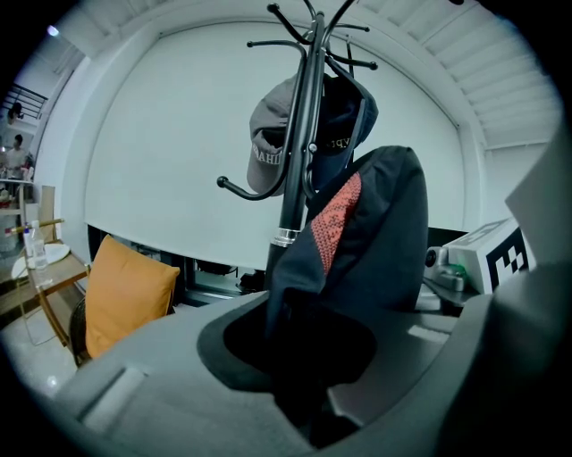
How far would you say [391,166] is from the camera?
0.252 ft

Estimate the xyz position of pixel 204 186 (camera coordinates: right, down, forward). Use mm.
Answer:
(-339, -165, 498)

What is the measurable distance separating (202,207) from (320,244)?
1.866 feet

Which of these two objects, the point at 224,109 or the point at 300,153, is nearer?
the point at 300,153

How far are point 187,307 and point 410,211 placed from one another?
990 millimetres

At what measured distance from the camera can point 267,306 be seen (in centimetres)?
7.8

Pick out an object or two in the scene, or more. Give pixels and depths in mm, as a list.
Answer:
- cloth (375, 233): 87 mm
- grey cap (266, 147): 208 mm

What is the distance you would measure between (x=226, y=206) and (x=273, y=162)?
0.36 metres

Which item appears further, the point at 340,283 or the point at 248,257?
the point at 248,257

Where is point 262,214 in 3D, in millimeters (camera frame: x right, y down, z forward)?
(-97, -49, 544)

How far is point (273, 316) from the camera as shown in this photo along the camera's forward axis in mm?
78

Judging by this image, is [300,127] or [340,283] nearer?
[340,283]

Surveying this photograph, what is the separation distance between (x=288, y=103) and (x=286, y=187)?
0.538 feet

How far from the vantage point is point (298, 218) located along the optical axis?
0.595 ft

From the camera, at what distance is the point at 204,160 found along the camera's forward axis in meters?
0.49

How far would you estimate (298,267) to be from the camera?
3.26 inches

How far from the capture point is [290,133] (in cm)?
17.9

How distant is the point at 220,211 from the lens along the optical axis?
517 millimetres
